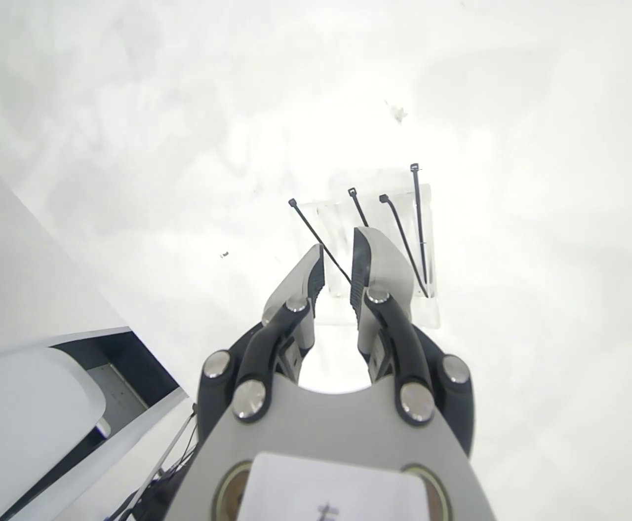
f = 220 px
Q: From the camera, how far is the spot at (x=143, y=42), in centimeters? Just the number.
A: 20.8
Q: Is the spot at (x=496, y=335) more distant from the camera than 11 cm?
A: Yes
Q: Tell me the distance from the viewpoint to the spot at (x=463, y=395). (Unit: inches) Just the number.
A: 2.5
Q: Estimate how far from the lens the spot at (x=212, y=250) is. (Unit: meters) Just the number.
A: 0.235
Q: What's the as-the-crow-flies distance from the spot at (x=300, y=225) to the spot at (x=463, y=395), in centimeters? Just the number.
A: 16.4
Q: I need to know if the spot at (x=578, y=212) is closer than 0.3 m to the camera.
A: Yes
